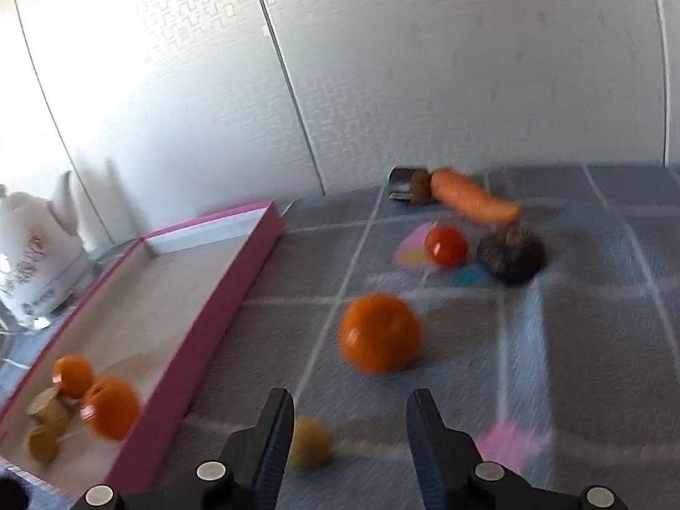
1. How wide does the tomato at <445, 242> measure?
2.8 centimeters
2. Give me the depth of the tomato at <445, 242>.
23.6 centimeters
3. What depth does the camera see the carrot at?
29.1 centimeters
